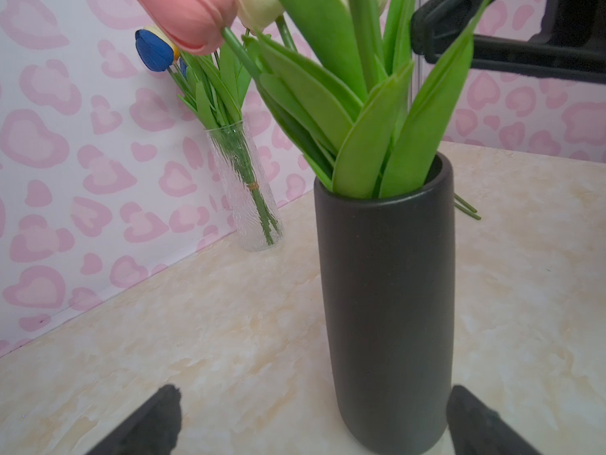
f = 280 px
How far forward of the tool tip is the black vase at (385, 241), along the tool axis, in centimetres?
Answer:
about 5 centimetres
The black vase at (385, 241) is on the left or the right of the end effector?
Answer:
right
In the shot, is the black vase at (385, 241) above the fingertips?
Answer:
yes
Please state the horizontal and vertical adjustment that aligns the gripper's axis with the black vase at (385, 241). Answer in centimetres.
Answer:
3 centimetres to the right / 3 centimetres up
